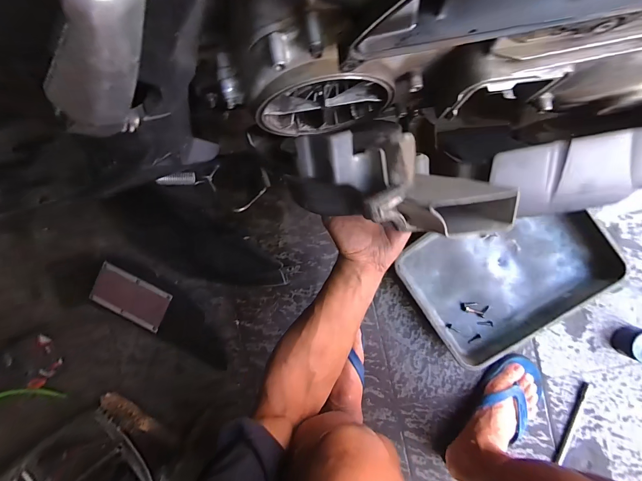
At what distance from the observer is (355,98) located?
304 mm

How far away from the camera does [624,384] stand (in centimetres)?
60.3

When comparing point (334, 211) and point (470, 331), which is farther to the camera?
point (470, 331)

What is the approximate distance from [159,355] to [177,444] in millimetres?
189

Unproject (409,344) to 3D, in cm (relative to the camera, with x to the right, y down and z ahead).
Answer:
(18.5, 21.7, 63.6)

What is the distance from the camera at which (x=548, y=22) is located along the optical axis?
195 millimetres

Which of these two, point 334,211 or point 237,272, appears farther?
point 237,272

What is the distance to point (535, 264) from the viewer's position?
610 millimetres

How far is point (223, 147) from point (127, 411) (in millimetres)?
597

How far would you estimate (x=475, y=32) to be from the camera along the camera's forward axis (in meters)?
0.197

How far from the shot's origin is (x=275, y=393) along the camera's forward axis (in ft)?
1.263

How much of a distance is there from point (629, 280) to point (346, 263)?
611 millimetres

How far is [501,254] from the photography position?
0.614 m

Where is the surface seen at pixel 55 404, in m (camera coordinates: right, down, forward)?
(-0.574, 0.354, 0.656)

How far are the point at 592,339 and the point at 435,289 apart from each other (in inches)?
12.62

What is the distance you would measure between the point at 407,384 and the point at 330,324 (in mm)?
358

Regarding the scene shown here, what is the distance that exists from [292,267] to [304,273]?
0.029 m

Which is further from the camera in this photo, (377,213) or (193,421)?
(193,421)

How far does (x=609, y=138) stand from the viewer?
264mm

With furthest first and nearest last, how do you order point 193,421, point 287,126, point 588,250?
point 193,421 > point 588,250 > point 287,126

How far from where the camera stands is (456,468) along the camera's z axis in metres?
0.559

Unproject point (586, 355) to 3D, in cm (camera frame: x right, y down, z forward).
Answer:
(53.2, 23.1, 60.8)

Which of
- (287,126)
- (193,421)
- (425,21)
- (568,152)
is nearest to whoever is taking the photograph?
(425,21)
